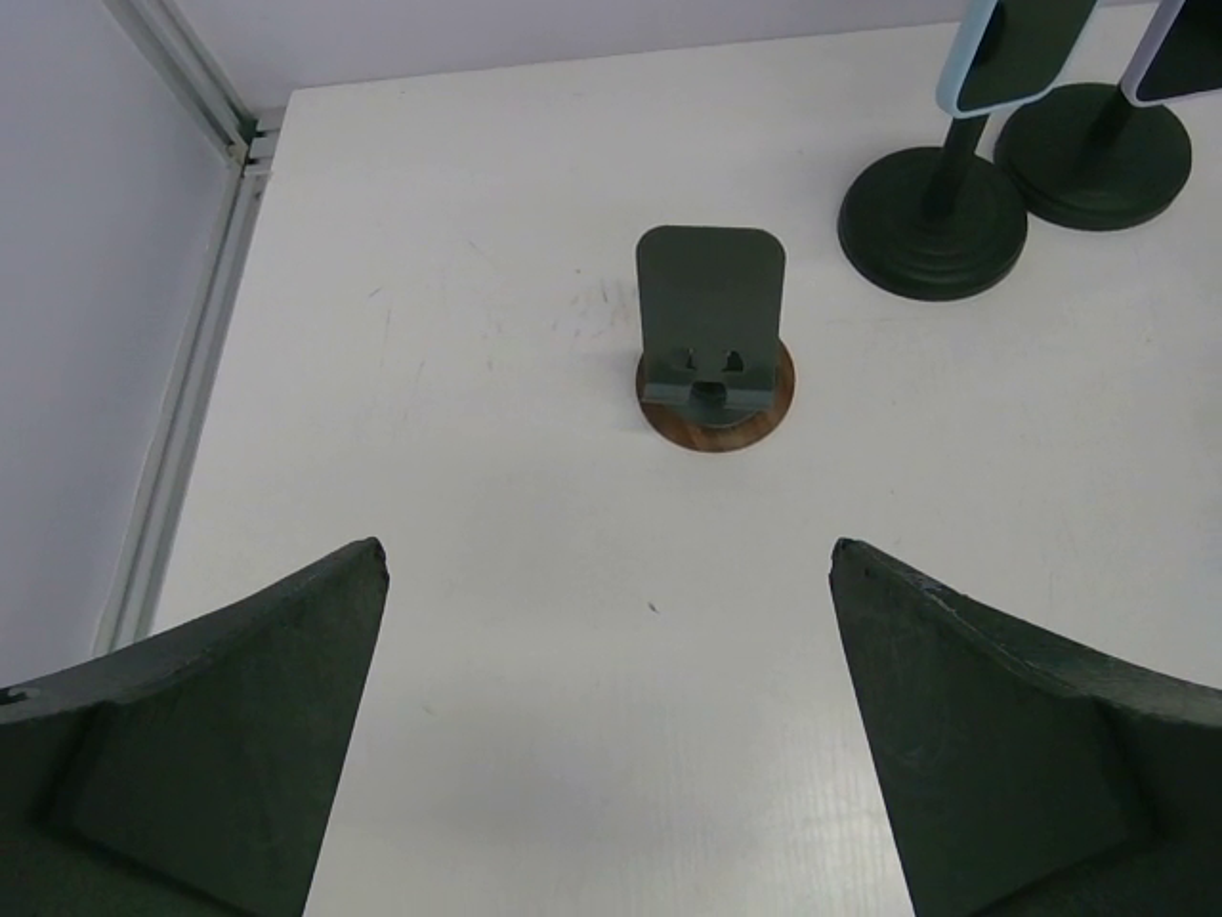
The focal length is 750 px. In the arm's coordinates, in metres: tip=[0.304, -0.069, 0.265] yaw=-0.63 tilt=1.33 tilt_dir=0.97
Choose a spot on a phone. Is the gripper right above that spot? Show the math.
Phone: at (1012, 48)
Going straight down, the gripper lands at: (682, 717)
Error right in the picture ≈ 0.163 m
Error up in the picture ≈ 0.252 m
Picture right, in the arm's axes = (cos(yaw), sin(yaw)) = (cos(-0.63), sin(-0.63)) = (0.808, -0.589)
Picture up, in the arm's axes = (-sin(yaw), cos(yaw)) = (0.589, 0.808)
Move = error right * picture right + error up * picture up = 0.163 * (0.808, -0.589) + 0.252 * (0.589, 0.808) = (0.280, 0.108) m
New position = tip + move = (0.304, -0.069) + (0.280, 0.108) = (0.584, 0.039) m
Distance to move = sqrt(0.280^2 + 0.108^2) = 0.300 m
Lined up (within 0.02 m)? 0.300 >= 0.02, so no
